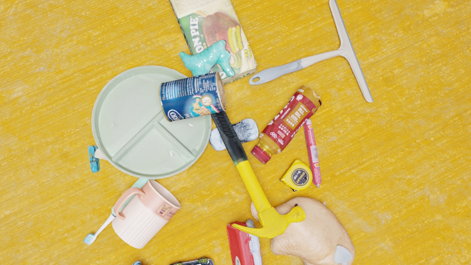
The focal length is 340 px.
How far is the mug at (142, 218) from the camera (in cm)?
63.6
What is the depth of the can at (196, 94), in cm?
62.8
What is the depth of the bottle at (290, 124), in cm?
68.7
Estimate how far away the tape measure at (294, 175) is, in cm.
69.6
